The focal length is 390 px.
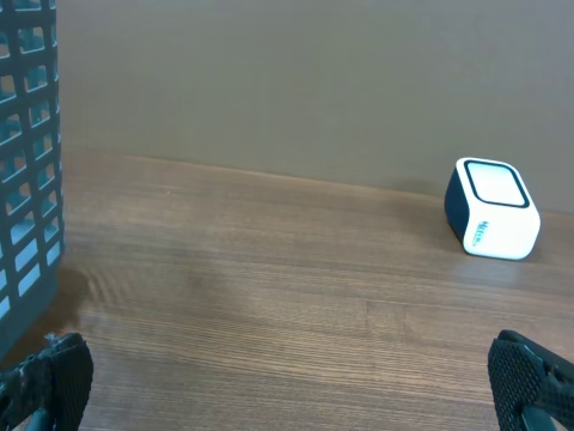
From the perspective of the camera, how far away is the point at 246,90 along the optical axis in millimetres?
565

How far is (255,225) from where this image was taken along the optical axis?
0.481 metres

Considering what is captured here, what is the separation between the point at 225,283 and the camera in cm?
38.2

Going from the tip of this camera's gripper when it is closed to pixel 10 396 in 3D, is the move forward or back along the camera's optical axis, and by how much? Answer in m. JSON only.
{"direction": "back", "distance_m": 0.027}

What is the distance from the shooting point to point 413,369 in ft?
1.030

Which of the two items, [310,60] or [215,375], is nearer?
[215,375]

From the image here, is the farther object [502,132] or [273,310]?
[502,132]

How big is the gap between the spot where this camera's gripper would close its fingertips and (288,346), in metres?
0.237

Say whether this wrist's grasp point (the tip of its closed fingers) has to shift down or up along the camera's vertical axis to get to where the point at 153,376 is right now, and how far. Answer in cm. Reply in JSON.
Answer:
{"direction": "down", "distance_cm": 8.3}

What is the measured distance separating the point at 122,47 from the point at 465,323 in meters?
0.556

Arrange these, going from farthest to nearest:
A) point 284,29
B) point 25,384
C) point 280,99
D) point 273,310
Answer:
point 280,99, point 284,29, point 273,310, point 25,384

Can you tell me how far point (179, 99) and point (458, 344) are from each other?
1.591 feet

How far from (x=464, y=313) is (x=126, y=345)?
313mm

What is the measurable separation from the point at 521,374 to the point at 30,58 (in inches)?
11.59

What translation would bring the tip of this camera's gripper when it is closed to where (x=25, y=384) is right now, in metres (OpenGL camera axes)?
(-0.049, 0.003, 0.024)

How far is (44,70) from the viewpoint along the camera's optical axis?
0.850 ft

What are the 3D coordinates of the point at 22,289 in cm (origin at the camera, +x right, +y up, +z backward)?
(-19.0, -5.3, -27.9)

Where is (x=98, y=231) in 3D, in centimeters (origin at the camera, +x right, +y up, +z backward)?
(-20.8, -1.8, -43.2)

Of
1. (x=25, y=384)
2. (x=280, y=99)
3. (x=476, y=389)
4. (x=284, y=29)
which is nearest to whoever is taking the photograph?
(x=25, y=384)

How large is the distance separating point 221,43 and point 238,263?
0.316m

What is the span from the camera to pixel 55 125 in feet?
0.935

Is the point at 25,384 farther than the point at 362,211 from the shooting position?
No

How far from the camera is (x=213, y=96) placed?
57.3 centimetres

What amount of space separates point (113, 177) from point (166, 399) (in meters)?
0.371

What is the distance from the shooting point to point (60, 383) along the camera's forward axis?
8.2cm

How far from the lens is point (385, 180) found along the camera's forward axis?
0.621 meters

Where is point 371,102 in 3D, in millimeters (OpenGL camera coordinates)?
(123, 164, -562)
